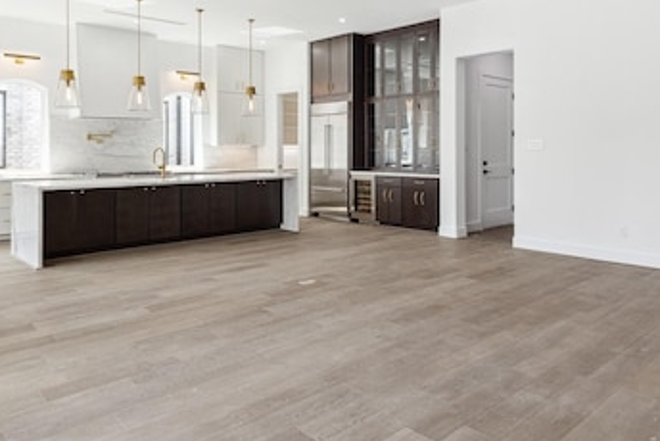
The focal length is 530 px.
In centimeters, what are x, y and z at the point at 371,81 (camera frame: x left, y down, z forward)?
(-74, -240, 886)

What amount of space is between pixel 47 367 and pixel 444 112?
5.46 meters

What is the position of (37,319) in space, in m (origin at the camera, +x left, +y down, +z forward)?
(2.07, 0.68, 4.25)

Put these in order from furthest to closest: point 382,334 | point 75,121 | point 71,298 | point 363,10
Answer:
point 75,121
point 363,10
point 71,298
point 382,334

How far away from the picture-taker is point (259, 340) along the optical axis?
3.62 metres

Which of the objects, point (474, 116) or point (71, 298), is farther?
point (474, 116)

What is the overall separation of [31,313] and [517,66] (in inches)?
216

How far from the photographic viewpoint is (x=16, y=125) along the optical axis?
8610 millimetres

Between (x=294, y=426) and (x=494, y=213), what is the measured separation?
20.6ft

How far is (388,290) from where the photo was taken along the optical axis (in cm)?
466

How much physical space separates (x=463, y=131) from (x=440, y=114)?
0.49 meters

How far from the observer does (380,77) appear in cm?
869

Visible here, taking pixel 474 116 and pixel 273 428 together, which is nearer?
pixel 273 428

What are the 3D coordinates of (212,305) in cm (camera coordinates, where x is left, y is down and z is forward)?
(89, 64, 442)

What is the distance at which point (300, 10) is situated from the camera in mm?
7258

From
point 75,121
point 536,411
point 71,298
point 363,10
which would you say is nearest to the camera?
point 536,411

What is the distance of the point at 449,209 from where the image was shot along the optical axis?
7.28m

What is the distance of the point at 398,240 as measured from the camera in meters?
7.11

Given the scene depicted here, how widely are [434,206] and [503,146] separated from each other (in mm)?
1613

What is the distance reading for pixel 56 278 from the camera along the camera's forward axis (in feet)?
18.1

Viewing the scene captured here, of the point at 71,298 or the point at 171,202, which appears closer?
the point at 71,298

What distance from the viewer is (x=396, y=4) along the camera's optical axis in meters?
6.81

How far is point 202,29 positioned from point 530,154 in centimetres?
560
